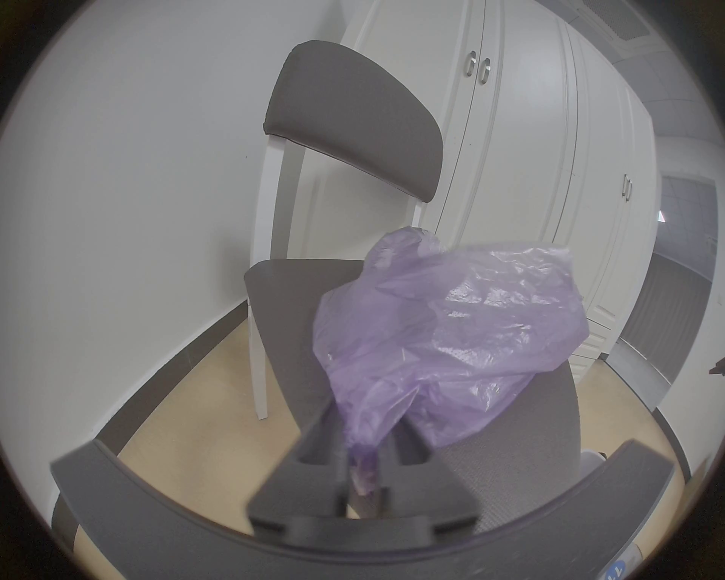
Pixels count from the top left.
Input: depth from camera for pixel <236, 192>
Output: 52.3 cm
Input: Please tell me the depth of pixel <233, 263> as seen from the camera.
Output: 62.4 cm
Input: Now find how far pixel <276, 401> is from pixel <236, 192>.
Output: 65.7 cm
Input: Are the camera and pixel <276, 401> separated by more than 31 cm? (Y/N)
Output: Y
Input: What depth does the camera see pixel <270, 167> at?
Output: 22.6 cm
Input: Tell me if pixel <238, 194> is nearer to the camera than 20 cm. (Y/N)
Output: N
